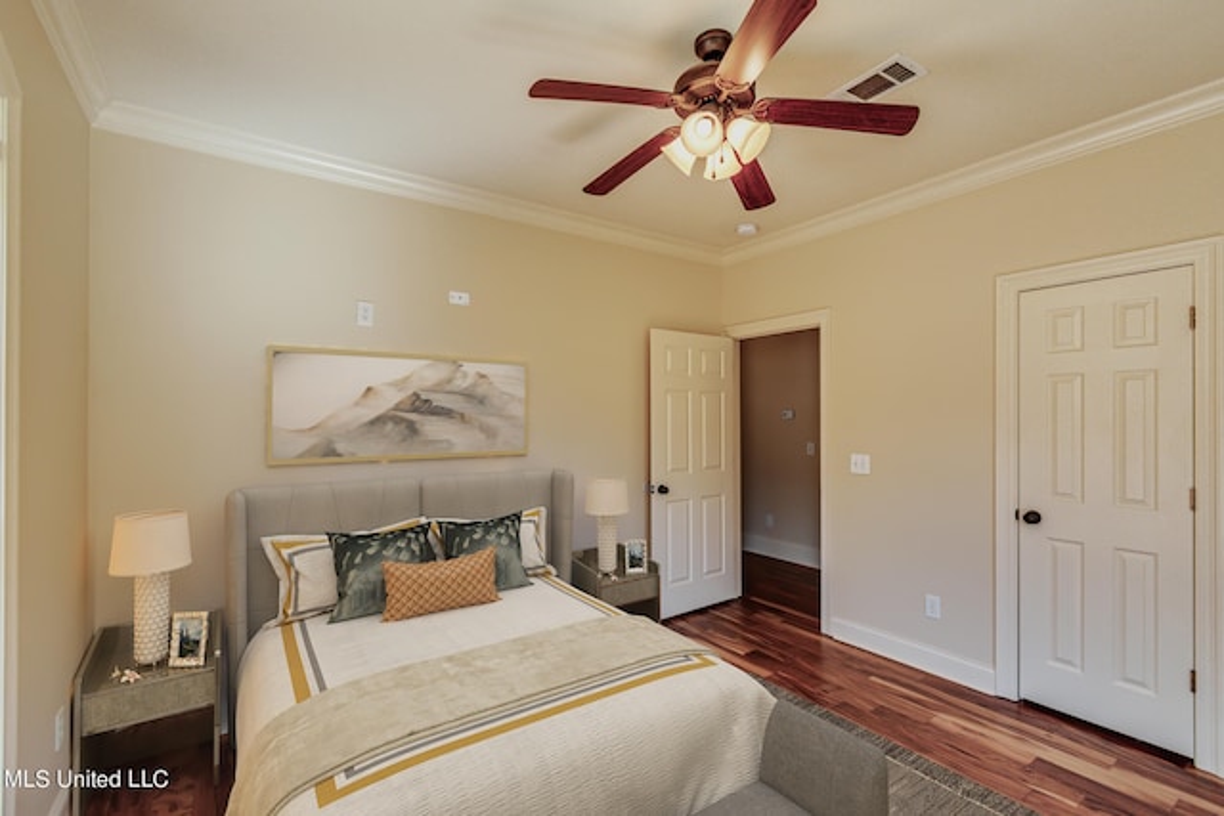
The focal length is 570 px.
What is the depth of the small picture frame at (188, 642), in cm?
216.0
